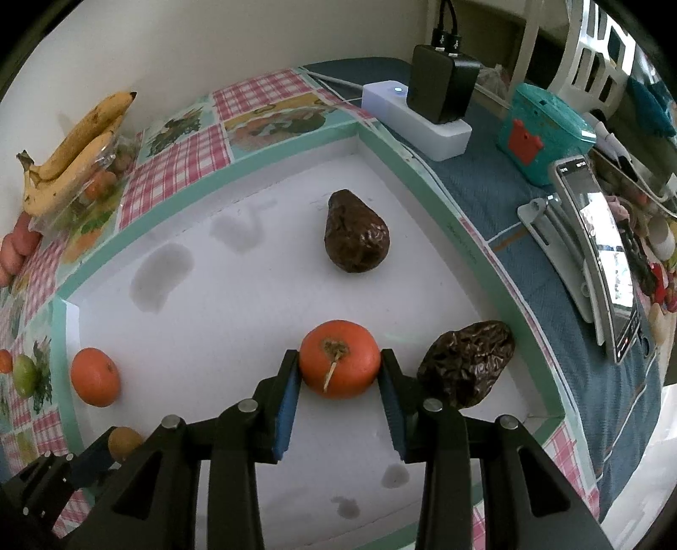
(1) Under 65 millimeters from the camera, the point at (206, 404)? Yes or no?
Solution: no
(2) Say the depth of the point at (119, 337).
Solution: 136 millimeters
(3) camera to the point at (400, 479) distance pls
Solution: 105 millimeters
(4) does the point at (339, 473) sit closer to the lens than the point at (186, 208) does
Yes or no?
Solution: yes
